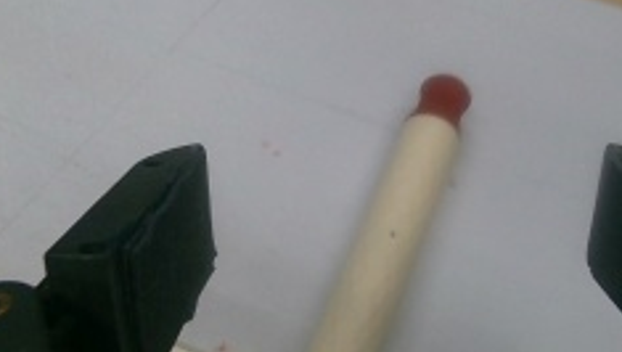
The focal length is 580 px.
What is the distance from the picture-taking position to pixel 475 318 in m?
0.192

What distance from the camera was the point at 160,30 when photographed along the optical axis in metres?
0.265

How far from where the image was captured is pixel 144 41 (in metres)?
0.259

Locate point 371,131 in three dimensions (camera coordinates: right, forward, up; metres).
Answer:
(0.026, 0.239, 0.019)

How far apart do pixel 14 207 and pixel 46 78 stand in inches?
2.50

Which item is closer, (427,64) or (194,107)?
(194,107)

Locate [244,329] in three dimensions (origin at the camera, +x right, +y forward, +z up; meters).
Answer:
(-0.020, 0.184, -0.048)

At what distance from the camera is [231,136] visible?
0.231 m

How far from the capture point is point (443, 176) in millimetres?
223

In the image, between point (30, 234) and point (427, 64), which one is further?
point (427, 64)

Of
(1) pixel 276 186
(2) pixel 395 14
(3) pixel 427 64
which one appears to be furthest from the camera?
(2) pixel 395 14

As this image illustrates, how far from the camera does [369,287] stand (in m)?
0.192

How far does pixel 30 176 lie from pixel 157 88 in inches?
2.36

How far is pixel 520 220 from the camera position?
21.8cm

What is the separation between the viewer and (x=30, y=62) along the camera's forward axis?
24.6cm

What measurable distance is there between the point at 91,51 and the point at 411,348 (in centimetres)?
18.0

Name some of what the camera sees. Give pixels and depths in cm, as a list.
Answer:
- handle [393, 244]: 20.2 cm

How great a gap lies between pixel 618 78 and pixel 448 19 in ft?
0.293
